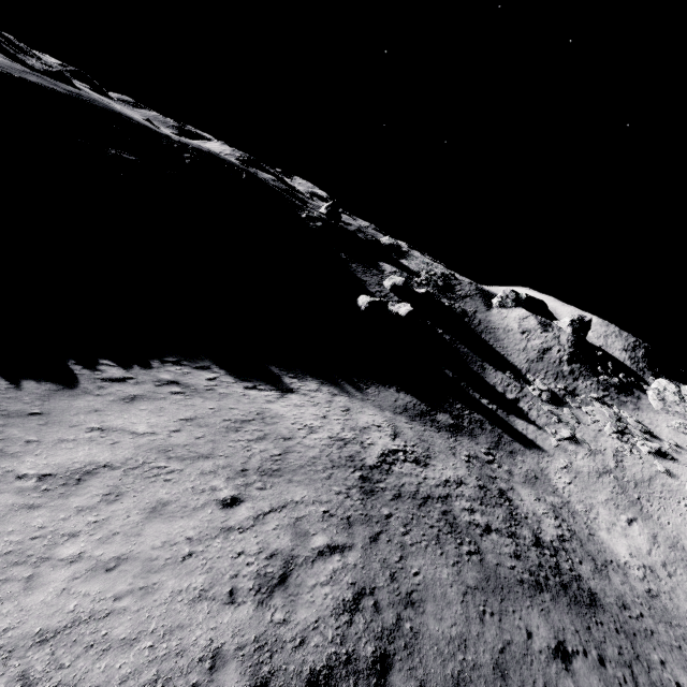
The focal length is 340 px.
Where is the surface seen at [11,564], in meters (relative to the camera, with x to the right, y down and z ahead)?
(-6.89, 4.57, 7.12)

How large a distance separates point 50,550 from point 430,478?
49.9 feet

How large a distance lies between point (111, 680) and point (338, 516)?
7.13 meters

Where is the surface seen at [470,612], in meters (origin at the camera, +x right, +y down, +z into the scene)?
(4.15, 8.76, 11.20)

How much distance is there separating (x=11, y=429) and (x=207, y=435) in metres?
5.44

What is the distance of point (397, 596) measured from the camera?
34.0 ft

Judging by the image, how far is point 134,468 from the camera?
1030cm

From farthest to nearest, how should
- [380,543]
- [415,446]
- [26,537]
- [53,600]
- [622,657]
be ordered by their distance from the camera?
[415,446] → [622,657] → [380,543] → [26,537] → [53,600]

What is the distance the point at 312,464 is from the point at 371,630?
6036 mm

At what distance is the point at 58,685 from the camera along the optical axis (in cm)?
591

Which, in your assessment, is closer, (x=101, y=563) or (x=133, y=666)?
(x=133, y=666)

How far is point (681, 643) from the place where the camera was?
1620cm

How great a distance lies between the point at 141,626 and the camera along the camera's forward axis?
706 centimetres

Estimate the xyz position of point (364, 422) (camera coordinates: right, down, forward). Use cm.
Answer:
(121, 455, 1983)

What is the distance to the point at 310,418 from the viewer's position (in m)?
17.4

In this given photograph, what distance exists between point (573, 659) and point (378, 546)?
7735 millimetres

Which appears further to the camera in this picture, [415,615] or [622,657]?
[622,657]

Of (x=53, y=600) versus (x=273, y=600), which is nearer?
(x=53, y=600)

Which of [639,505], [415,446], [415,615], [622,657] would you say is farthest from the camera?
[639,505]

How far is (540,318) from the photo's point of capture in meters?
46.7

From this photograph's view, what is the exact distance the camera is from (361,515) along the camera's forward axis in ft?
41.5

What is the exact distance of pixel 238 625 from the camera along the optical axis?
7.84 meters

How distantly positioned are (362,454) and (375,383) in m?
9.78
